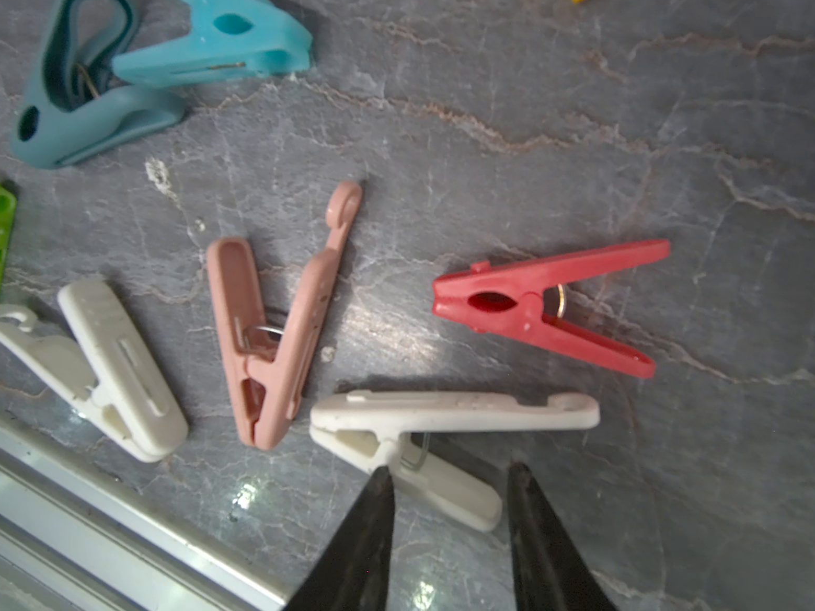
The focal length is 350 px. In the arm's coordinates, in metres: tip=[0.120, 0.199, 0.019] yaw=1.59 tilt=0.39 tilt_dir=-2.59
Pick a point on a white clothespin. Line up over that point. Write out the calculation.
White clothespin: pixel (450, 411)
Where the gripper would land: (449, 475)
Offset right in the image ≈ 0.001 m
Offset up in the image ≈ 0.020 m
Image right, in the arm's axes = (cos(yaw), sin(yaw)) = (cos(1.59), sin(1.59)) = (-0.019, 1.000)
Image up, in the arm's axes = (-sin(yaw), cos(yaw)) = (-1.000, -0.019)
Move = offset right × image right + offset up × image up = 0.001 × (-0.019, 1.000) + 0.020 × (-1.000, -0.019) = (-0.020, 0.001) m
Goal = tip + move = (0.120, 0.199) + (-0.020, 0.001) = (0.100, 0.200) m
Distance to move = √((-0.020)² + 0.001²) = 0.02002 m
Lined up to begin with (within 0.02 m)? 0.02002 ≥ 0.02, so no
